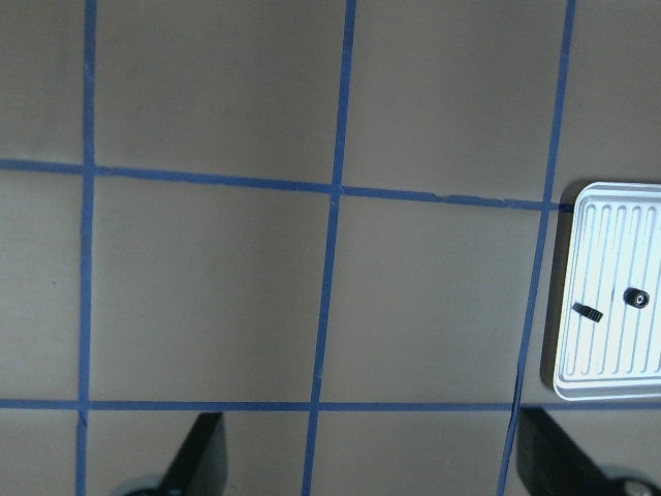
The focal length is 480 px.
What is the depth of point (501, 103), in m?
0.51
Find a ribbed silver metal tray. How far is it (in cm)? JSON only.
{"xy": [609, 357], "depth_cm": 58.2}
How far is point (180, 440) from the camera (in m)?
0.51
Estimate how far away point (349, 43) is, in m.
0.47
